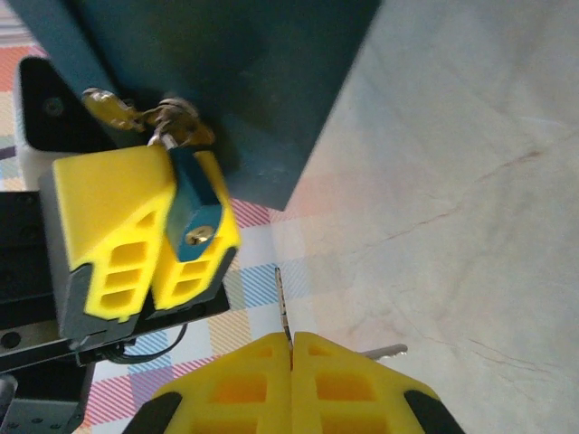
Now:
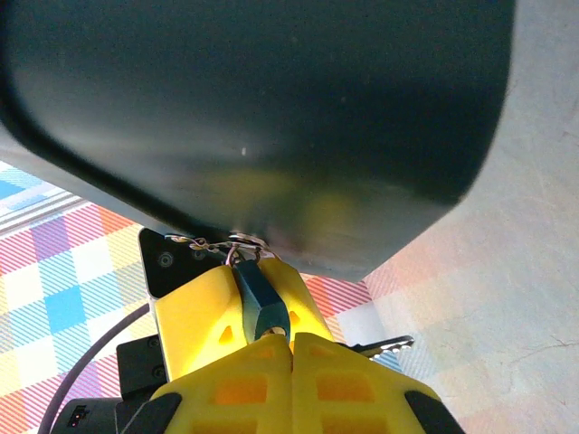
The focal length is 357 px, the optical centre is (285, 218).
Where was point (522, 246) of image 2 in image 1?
[384, 153]
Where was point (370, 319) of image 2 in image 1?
[265, 240]
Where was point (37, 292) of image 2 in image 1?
out of view
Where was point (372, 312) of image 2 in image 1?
[268, 233]
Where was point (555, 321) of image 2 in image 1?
[390, 217]
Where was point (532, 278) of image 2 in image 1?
[385, 182]
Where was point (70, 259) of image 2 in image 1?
out of view
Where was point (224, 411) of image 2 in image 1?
on the gripper
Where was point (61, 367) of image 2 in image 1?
out of view
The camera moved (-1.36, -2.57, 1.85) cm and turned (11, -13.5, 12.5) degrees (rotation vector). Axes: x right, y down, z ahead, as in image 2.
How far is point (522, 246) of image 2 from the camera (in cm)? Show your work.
Match in image 1: (384, 153)
Lens distortion: small
With the camera's turn undone = (384, 153) rotated by (-11, 13.5, -12.5) degrees = (468, 188)
Shift in y = 188 - 246 = -58 px
Pixels from centre = 188 - 218 = -30 px
Depth = (focal length * move down - pixels from centre * move ahead) / shift = (357 * (-2.57) - (-30) * 1.85) / (-58) = (-917.49 - (-55.5)) / (-58) = -861.99 / (-58) = 14.9 cm
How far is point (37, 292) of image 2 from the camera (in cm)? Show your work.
Match in image 1: out of view, so can't triangulate
Depth: about 81.7 cm
